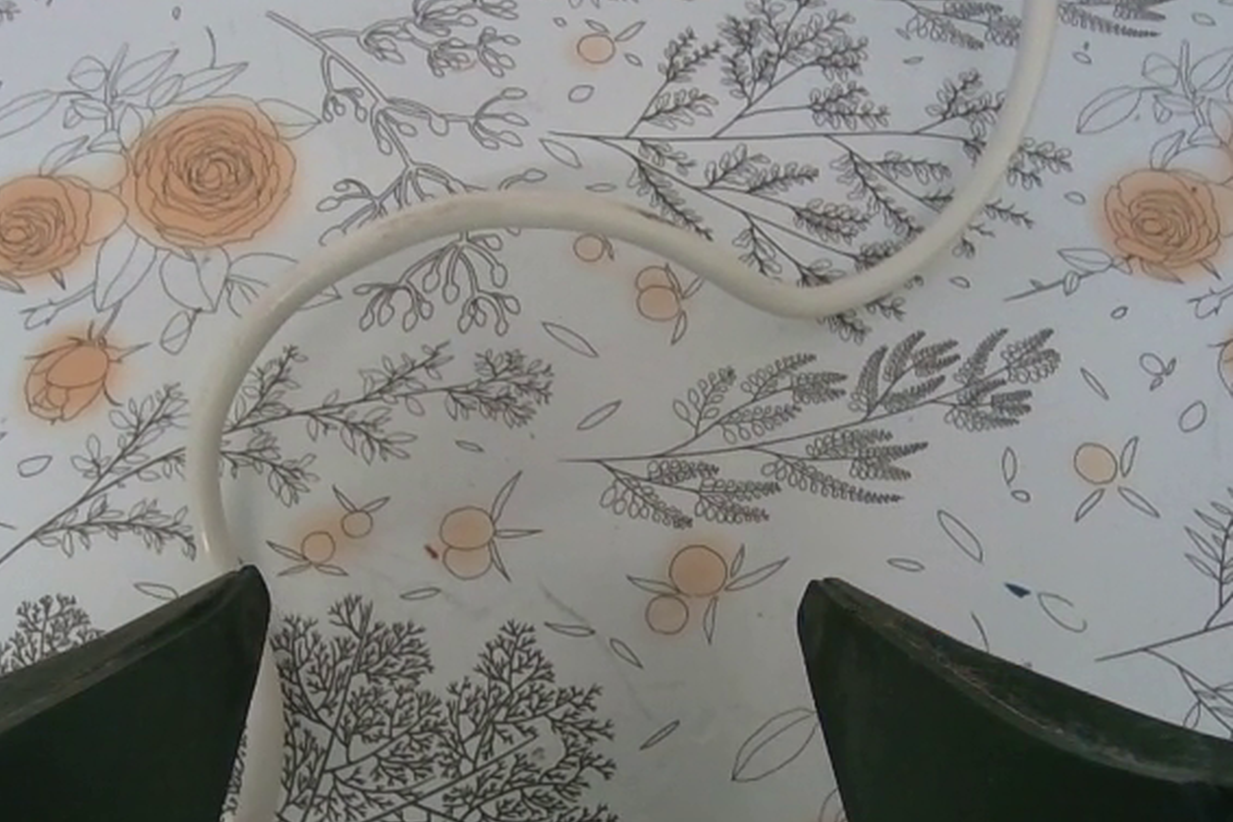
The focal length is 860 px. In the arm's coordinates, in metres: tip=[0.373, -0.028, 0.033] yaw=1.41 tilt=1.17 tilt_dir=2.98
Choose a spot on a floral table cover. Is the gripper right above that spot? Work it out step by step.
Floral table cover: pixel (543, 480)
Where the gripper would land: (532, 618)
Gap right in the picture ~ 0.002 m
Gap up in the picture ~ 0.029 m
Picture right, in the arm's axes = (cos(yaw), sin(yaw)) = (cos(1.41), sin(1.41)) = (0.160, 0.987)
Picture up, in the arm's axes = (-sin(yaw), cos(yaw)) = (-0.987, 0.160)
Move = gap right * picture right + gap up * picture up = 0.002 * (0.160, 0.987) + 0.029 * (-0.987, 0.160) = (-0.028, 0.007) m
New position = tip + move = (0.373, -0.028) + (-0.028, 0.007) = (0.345, -0.021) m
Distance to move = sqrt((-0.028)**2 + 0.007**2) = 0.029 m
Lined up (within 0.02 m)? 0.029 >= 0.02, so no
